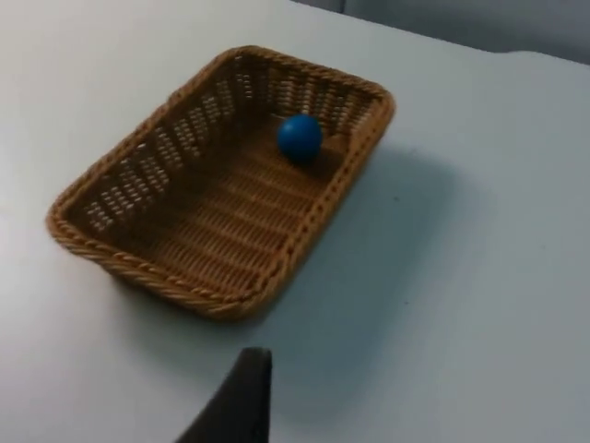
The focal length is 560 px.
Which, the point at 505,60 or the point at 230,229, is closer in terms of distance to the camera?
the point at 230,229

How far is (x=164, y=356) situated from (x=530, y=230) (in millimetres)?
345

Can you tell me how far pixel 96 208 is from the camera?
470 millimetres

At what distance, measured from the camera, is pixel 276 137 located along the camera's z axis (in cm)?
59.3

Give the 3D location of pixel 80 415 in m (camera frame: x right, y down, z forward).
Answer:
(-0.149, 0.125, 0.398)

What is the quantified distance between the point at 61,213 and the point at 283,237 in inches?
7.24

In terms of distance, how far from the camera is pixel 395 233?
51.7cm

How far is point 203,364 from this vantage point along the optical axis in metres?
0.425

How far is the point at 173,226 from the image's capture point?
1.673 ft

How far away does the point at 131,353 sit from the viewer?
16.93 inches

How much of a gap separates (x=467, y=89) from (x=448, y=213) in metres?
0.211

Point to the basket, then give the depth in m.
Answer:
(148, 280), 0.400 m

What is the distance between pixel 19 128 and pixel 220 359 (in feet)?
1.178

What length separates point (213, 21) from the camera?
0.761 m

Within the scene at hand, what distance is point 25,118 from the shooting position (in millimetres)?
614

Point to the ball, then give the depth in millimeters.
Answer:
(300, 137), 541 millimeters

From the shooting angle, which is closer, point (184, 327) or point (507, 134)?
point (184, 327)

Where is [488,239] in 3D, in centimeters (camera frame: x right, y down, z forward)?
(17.7, 0.2, 51.5)

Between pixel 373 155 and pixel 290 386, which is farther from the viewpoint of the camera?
pixel 373 155
